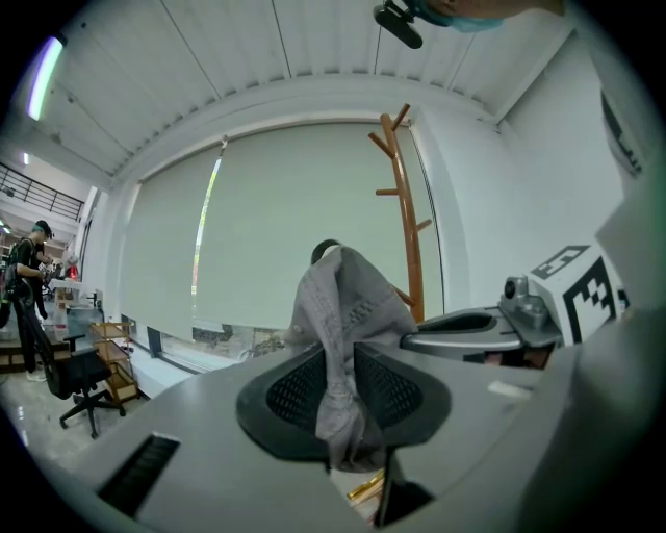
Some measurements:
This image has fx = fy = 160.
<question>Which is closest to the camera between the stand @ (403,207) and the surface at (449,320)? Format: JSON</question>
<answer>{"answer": "surface at (449,320)"}</answer>
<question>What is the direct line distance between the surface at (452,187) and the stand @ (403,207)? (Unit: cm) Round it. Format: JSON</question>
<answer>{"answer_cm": 77}</answer>
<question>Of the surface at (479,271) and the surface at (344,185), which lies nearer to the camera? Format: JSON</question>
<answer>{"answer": "surface at (479,271)"}</answer>
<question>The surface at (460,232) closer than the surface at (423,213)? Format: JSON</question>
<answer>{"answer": true}</answer>
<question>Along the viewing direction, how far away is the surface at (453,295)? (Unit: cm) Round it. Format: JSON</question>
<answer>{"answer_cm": 83}</answer>
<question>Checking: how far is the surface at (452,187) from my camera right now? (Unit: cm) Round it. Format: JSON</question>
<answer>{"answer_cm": 77}</answer>
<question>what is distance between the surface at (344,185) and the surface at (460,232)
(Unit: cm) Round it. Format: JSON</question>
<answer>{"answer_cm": 78}</answer>
